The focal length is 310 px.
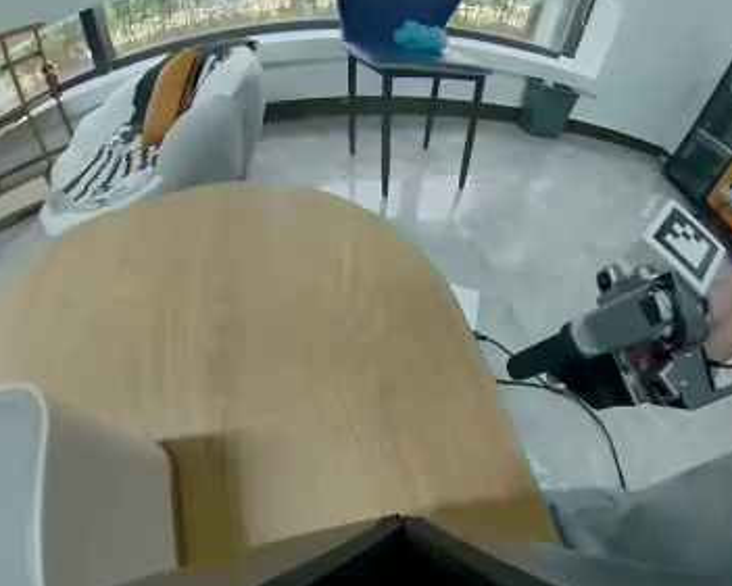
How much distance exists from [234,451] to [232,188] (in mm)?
247

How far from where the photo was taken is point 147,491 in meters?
0.109

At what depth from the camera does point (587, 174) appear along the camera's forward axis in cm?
143.5

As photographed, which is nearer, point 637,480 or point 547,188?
point 637,480

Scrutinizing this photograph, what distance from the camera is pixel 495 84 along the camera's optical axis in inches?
62.26

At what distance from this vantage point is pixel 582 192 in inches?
50.70

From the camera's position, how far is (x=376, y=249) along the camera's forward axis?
24.8cm

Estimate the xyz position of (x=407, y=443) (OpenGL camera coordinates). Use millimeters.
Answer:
(21, -79, -152)

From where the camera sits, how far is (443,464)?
0.145 meters

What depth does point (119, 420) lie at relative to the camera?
157 millimetres

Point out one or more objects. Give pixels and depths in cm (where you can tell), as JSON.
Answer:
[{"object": "blue chair", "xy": [409, 53]}, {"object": "grey armchair", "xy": [197, 126], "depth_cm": 81.1}]

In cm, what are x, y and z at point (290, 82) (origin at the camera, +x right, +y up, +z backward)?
(-37.3, 104.0, -147.0)

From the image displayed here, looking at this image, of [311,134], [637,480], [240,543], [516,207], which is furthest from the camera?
[311,134]

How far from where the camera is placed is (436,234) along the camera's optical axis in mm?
985

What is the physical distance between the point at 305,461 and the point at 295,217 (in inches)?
7.77

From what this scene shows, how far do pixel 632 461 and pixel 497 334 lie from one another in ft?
1.522

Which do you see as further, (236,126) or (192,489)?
(236,126)

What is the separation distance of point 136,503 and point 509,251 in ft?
3.429
